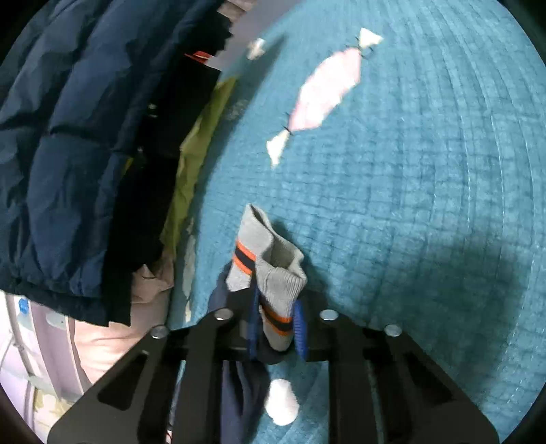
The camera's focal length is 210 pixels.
Could you figure out which of the spot at (318, 381) and the spot at (259, 65) is farther away?
Options: the spot at (259, 65) | the spot at (318, 381)
the spot at (259, 65)
Could you figure out which of the spot at (372, 170) and the spot at (247, 136) is farther away?
Options: the spot at (372, 170) | the spot at (247, 136)
the spot at (247, 136)
Could you figure out which of the spot at (314, 178) and the spot at (126, 282) is farther away?
Options: the spot at (314, 178) | the spot at (126, 282)
the spot at (126, 282)
